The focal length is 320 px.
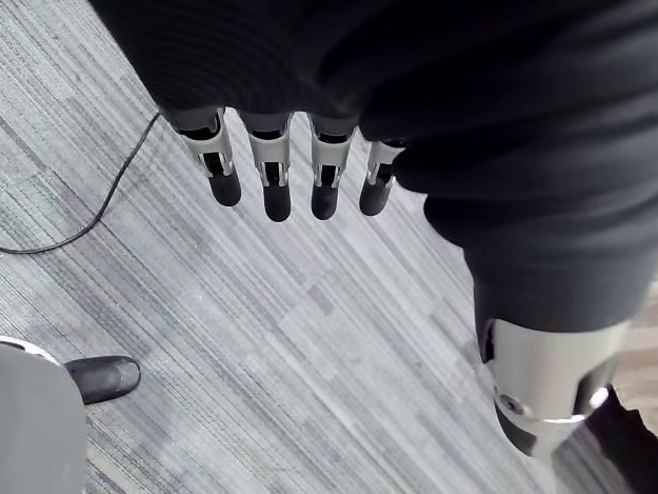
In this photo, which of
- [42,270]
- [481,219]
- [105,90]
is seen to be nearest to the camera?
[481,219]

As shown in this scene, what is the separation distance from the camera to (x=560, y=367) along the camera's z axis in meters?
0.061

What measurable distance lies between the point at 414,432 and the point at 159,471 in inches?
19.59

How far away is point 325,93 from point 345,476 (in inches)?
28.51

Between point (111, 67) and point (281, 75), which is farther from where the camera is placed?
point (111, 67)

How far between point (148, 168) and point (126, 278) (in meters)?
0.202

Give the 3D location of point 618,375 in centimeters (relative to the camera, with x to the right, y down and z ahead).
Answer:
(65.6, 29.1, 69.0)

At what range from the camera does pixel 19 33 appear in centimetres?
55.3

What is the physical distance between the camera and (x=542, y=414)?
6.7 centimetres

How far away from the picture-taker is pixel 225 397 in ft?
1.837

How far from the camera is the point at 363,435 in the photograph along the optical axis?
64.3 centimetres

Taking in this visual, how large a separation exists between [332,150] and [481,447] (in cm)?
90.7

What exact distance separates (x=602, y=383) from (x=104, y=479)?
0.641 m

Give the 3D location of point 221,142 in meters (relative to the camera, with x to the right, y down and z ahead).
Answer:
(-0.042, -0.041, 0.128)

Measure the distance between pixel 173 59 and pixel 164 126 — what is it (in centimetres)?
64.5

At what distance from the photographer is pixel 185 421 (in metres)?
0.529

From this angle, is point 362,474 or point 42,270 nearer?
point 42,270

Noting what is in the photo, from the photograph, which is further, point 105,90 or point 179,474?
point 105,90

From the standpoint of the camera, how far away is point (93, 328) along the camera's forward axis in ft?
1.672

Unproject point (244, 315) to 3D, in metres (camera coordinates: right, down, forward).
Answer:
(-0.159, 0.130, 0.604)

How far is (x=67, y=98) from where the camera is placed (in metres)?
0.563

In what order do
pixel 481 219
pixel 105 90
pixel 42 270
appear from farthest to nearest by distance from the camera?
1. pixel 105 90
2. pixel 42 270
3. pixel 481 219

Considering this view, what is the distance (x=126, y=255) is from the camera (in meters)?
0.550
